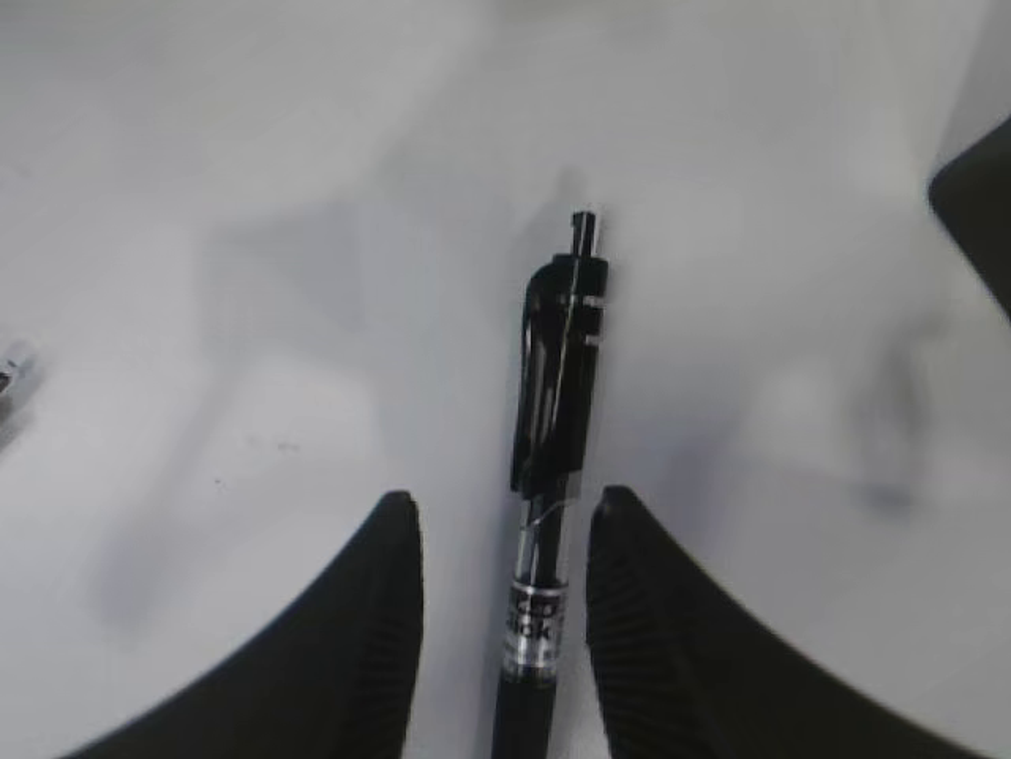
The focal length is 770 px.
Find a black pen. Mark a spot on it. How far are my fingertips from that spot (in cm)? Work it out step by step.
Where the fingertips would meet: at (501, 511), depth ≈ 12.1 cm
Black pen: at (563, 309), depth ≈ 15.4 cm
Ahead = object depth − fingertip depth = 15.4 − 12.1 = 3.3 cm
Right of the fingertips ≈ 1.2 cm
Down from the fingertips ≈ -3.3 cm
Distance = √(ahead² + right² + down²) = √(3.3² + 1.2² + (-3.3)²) = 4.8 cm
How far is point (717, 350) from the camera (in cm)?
16.4
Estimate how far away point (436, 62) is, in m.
0.161
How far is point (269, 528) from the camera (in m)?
0.161
